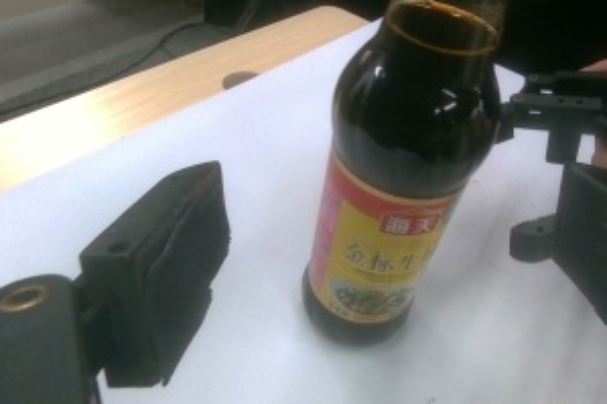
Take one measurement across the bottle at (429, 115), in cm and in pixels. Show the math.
Physical size ≈ 6.0 cm
Endpoints: (336, 91), (494, 132)
Size in the image = √((494 − 336)² + (132 − 91)²) = 163 px
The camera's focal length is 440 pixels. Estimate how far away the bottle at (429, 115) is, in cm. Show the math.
Depth = focal length × physical size ÷ size in the image = 440 × 6.0 ÷ 163 = 16.2 cm
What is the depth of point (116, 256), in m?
0.062
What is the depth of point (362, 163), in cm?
16.6
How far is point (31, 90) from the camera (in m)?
1.384
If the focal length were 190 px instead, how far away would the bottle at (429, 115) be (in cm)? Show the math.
Depth = focal length × physical size ÷ size in the image = 190 × 6.0 ÷ 163 = 7.0 cm
